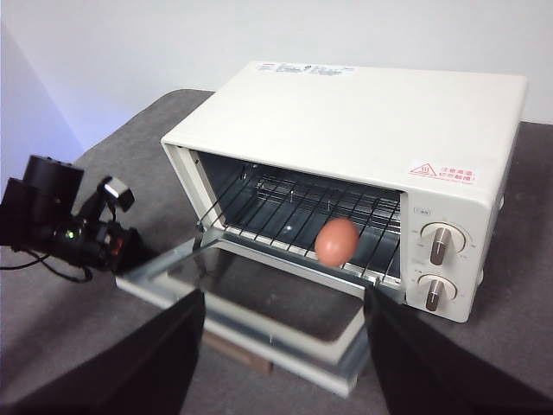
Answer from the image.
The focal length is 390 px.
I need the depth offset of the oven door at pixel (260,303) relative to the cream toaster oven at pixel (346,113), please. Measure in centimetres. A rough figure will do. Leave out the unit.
8
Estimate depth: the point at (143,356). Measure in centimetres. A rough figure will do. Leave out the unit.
8
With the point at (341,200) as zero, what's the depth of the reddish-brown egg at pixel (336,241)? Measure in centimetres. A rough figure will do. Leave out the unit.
-15
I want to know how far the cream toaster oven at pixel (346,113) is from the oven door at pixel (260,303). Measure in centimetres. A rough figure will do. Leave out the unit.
26
